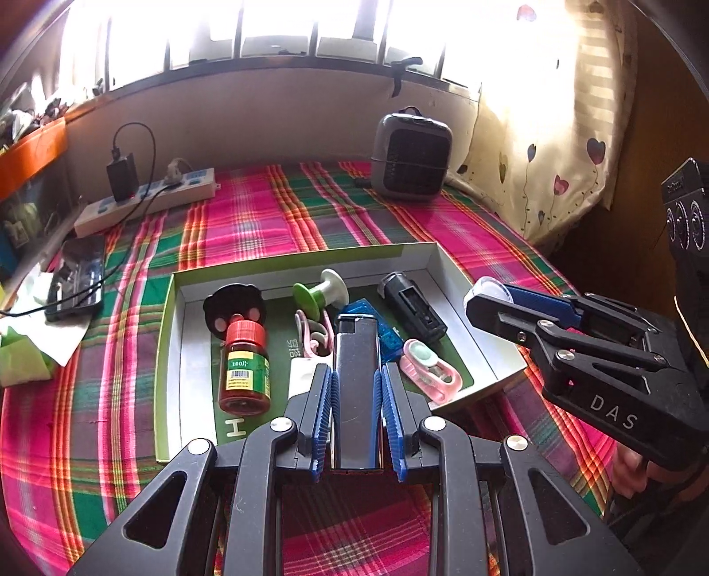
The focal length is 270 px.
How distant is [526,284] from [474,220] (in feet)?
0.495

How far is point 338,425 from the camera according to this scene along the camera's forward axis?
0.338ft

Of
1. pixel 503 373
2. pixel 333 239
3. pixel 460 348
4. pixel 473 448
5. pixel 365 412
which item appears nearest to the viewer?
pixel 473 448

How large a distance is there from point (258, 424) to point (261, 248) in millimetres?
183

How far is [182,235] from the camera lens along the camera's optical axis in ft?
0.885

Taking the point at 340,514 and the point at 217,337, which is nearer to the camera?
the point at 340,514

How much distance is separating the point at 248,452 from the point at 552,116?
2.504 feet

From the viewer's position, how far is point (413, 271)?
0.270 m

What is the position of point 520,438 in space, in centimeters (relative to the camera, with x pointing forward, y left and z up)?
(6.4, -5.0, -4.2)

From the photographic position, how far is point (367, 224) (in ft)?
1.092

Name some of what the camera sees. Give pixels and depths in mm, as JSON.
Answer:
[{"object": "silver lighter", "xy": [355, 390], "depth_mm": 113}, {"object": "tray", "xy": [177, 354], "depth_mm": 166}]

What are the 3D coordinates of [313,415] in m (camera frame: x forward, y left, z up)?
(0.083, 0.013, -0.037)

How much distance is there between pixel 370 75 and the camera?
39.9 centimetres

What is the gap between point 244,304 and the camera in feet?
0.611

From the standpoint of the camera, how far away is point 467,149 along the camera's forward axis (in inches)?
21.39

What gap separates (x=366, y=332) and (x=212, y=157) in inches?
19.27

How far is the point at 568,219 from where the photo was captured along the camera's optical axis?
0.474 metres

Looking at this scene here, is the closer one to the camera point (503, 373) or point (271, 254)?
point (503, 373)
